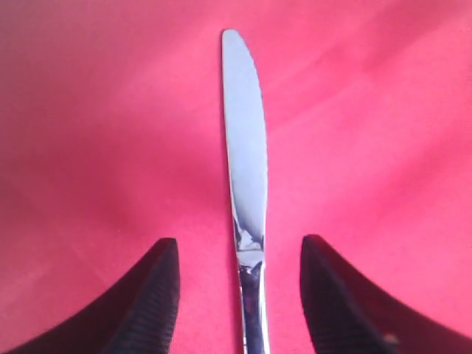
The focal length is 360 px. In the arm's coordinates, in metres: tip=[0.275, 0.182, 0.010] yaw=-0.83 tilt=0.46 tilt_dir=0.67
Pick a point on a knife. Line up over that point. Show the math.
Knife: pixel (245, 147)
Where the gripper would land: (234, 252)
Offset right in the image ≈ 0.004 m
Offset up in the image ≈ 0.043 m
Image right, in the arm's axes = (cos(yaw), sin(yaw)) = (cos(-0.83), sin(-0.83)) = (0.675, -0.738)
Image up, in the arm's axes = (-sin(yaw), cos(yaw)) = (0.738, 0.675)
Move = offset right × image right + offset up × image up = 0.004 × (0.675, -0.738) + 0.043 × (0.738, 0.675) = (0.034, 0.026) m
New position = tip + move = (0.275, 0.182) + (0.034, 0.026) = (0.309, 0.208) m
Length of the move = √(0.034² + 0.026²) = 0.043 m
Lined up before moving (within 0.02 m)? 0.043 ≥ 0.02, so no
